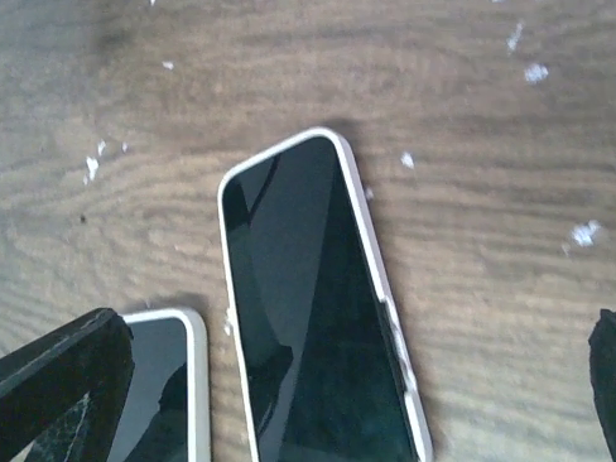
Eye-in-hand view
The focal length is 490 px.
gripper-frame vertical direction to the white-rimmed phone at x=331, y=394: down
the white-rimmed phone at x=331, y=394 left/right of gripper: left
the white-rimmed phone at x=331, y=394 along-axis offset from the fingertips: 67 mm
